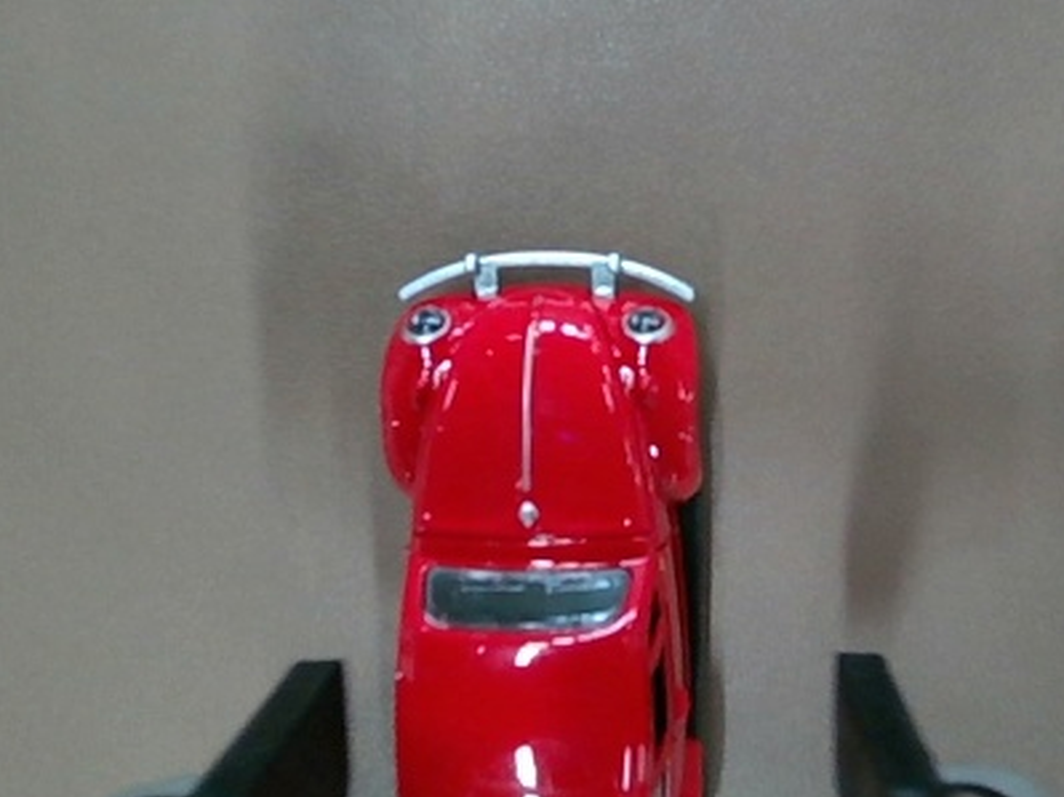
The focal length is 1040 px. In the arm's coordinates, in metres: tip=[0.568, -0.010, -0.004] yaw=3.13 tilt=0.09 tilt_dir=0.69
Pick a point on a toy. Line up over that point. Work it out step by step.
Toy: pixel (542, 534)
Spot straight below the gripper: (594, 695)
Offset right in the image ≈ -0.002 m
Offset up in the image ≈ 0.036 m
Image right, in the arm's axes = (cos(yaw), sin(yaw)) = (cos(3.13), sin(3.13)) = (-1.000, 0.012)
Image up, in the arm's axes = (-sin(yaw), cos(yaw)) = (-0.012, -1.000)
Move = offset right × image right + offset up × image up = -0.002 × (-1.000, 0.012) + 0.036 × (-0.012, -1.000) = (0.002, -0.036) m
Target = tip + move = (0.568, -0.010) + (0.002, -0.036) = (0.570, -0.046) m
Length of the move = √(0.002² + (-0.036)²) = 0.036 m
Lined up to begin with (within 0.02 m)? 0.036 ≥ 0.02, so no
